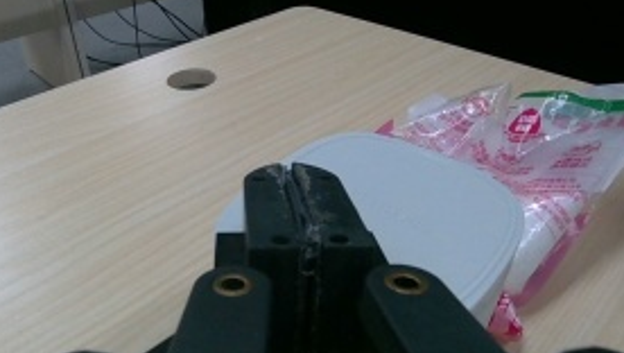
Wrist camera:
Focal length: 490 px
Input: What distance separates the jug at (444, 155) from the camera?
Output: not visible
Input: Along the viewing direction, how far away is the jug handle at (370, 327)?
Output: no jug handle in this image
Input: Does this frame include the lid? (Y/N)
Output: Y
